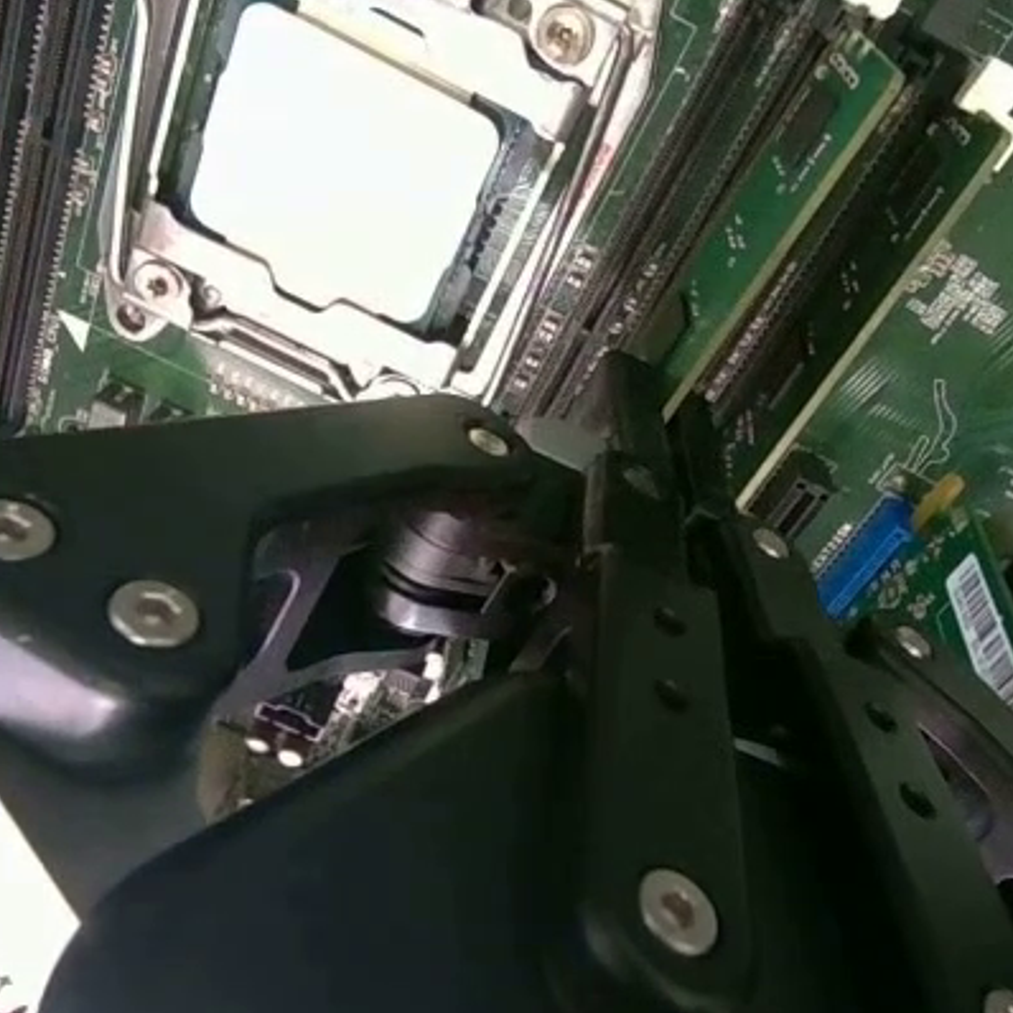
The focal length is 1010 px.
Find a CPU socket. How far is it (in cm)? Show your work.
Position in the image: (400, 100)
Endpoints: (152, 93), (598, 187)
Size in pixels = sqrt((598 - 152)^2 + (187 - 93)^2) = 456 px
Physical size: about 7.3 cm
Depth = focal length * physical size / size in pixels = 1010 * 7.3 / 456 = 16.2 cm
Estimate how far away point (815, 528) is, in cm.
19.4
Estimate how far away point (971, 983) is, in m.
0.068
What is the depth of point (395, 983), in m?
0.060
